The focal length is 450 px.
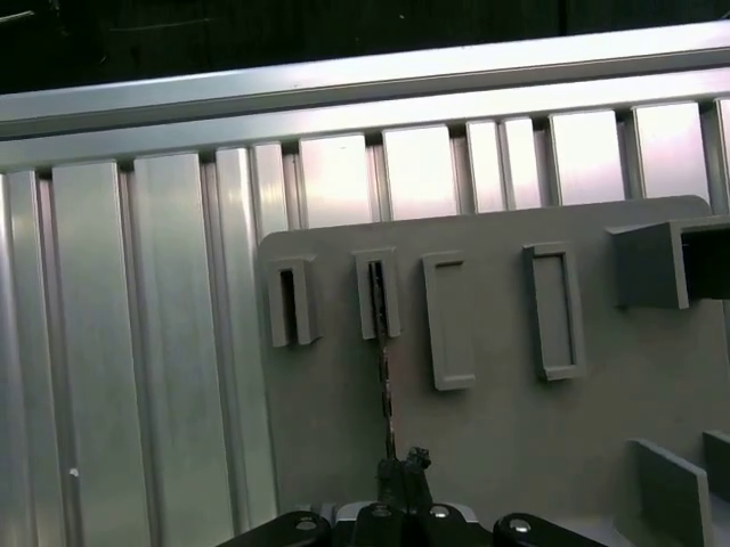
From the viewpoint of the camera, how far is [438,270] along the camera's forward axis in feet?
0.64

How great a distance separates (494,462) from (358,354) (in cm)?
7.8

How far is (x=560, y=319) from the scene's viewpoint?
7.63 inches

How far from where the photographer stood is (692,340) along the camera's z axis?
7.99 inches

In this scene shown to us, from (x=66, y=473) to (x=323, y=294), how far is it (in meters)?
0.15

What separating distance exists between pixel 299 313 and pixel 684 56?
0.21 m

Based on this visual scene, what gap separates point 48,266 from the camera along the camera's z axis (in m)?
0.21

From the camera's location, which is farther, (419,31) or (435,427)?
(419,31)

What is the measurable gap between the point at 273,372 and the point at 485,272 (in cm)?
10.6

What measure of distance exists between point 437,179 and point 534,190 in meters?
0.05

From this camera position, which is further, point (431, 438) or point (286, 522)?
point (431, 438)

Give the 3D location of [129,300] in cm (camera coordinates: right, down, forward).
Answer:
(-11.0, 1.0, 21.0)

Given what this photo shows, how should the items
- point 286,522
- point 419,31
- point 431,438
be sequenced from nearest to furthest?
1. point 286,522
2. point 431,438
3. point 419,31

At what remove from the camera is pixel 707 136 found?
213mm

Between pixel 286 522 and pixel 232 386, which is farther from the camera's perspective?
pixel 232 386

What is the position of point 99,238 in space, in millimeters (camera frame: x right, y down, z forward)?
(-123, -19, 210)

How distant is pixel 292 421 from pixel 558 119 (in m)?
0.19

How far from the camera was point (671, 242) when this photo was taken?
0.17 meters

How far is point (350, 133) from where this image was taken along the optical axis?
0.21 m

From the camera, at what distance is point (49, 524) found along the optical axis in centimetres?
21.0

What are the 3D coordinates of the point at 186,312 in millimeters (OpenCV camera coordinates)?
(-82, 15, 210)

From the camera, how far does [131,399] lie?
0.687 feet

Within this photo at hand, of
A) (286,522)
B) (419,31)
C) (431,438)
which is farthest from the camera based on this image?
(419,31)
